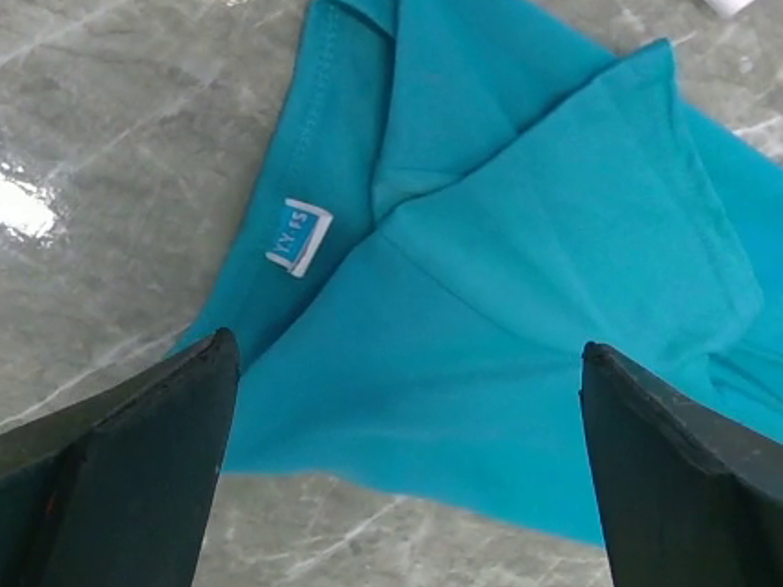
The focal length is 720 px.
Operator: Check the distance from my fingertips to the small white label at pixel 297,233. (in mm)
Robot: I estimate 128 millimetres.
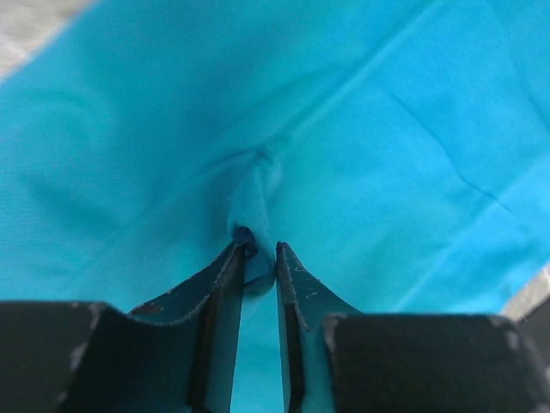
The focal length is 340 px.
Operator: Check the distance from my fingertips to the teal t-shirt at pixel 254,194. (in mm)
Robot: I estimate 29 millimetres.
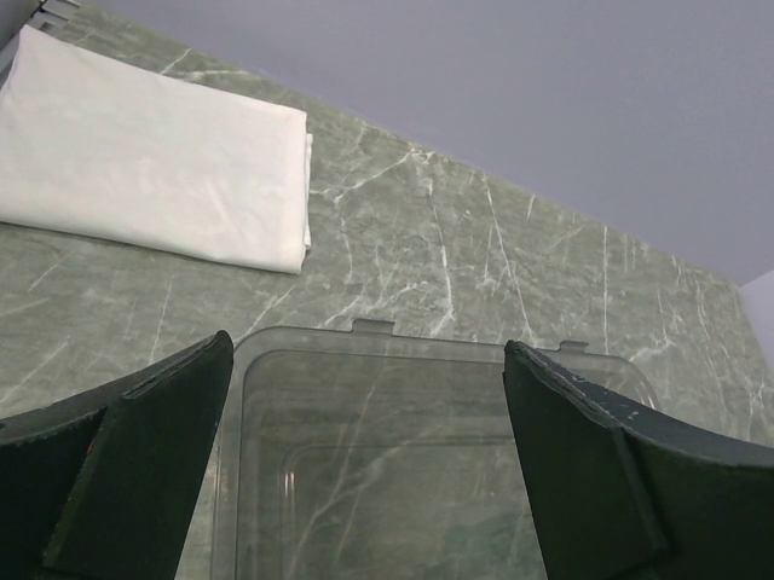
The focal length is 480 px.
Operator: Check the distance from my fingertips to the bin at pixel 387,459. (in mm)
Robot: I estimate 298 millimetres.
